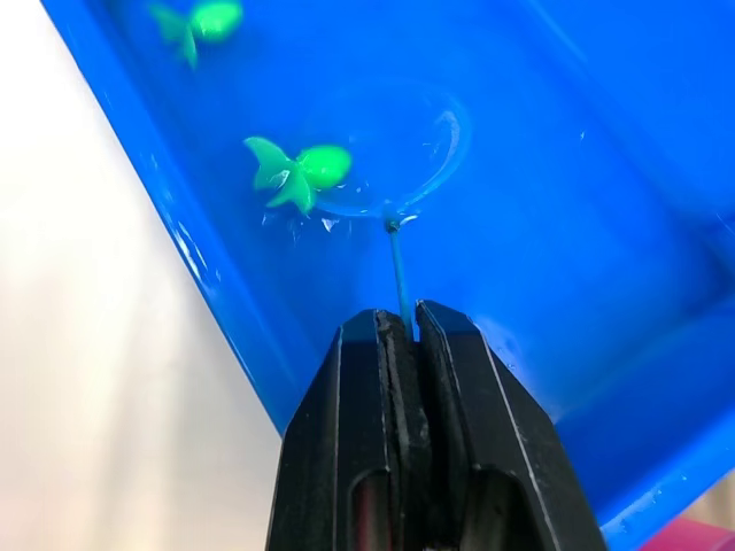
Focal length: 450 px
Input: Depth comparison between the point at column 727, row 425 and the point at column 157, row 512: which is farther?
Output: point at column 157, row 512
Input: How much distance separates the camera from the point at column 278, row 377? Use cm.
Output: 11.2
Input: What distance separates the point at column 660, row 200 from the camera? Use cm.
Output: 18.7
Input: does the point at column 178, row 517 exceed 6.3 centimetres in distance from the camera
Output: Yes
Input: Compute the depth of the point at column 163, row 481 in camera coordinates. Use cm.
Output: 15.7
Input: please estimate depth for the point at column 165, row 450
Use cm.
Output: 16.0
